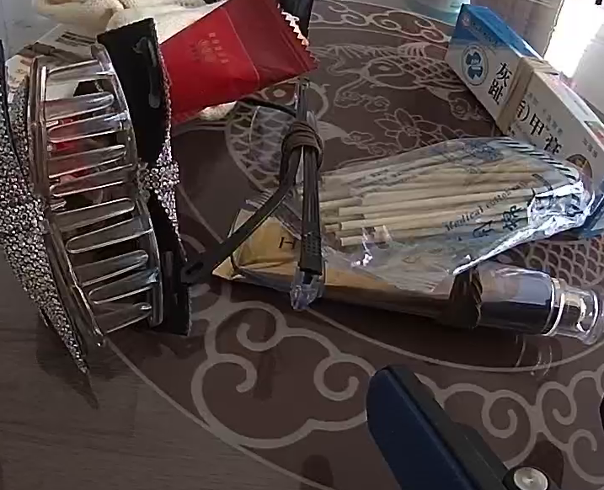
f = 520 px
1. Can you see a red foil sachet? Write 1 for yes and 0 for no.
1
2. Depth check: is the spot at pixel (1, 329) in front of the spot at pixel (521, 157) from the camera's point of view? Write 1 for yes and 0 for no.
1
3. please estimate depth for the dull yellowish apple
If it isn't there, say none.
none
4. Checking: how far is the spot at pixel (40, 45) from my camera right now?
208 mm
